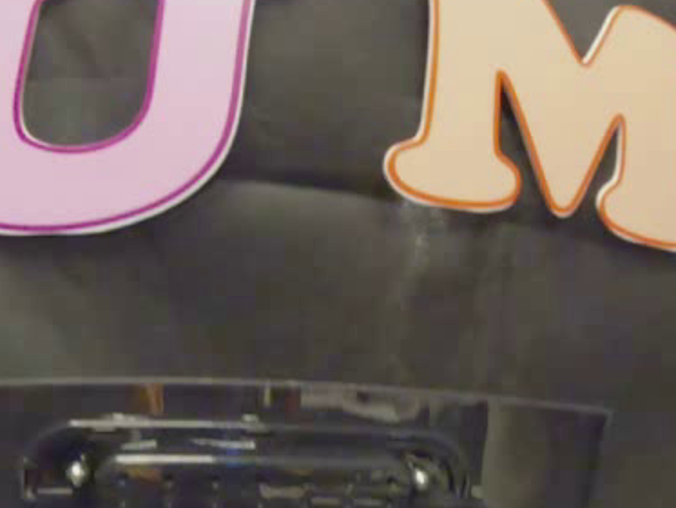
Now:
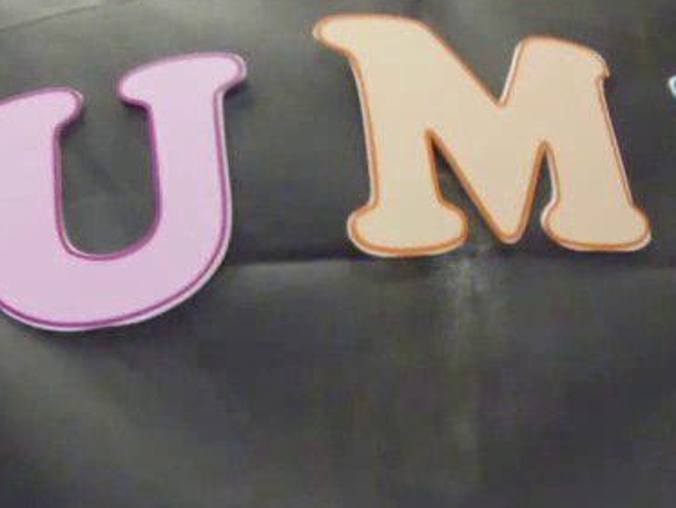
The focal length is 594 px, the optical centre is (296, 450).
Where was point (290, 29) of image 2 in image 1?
out of view
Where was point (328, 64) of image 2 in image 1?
out of view
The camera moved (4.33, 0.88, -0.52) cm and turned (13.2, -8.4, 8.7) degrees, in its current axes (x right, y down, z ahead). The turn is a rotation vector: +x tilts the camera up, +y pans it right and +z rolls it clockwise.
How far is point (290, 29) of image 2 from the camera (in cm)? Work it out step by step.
Match in image 1: out of view, so can't triangulate
Depth ≈ 41.1 cm
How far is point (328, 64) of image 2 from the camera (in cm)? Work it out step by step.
Match in image 1: out of view, so can't triangulate
Depth ≈ 41.4 cm
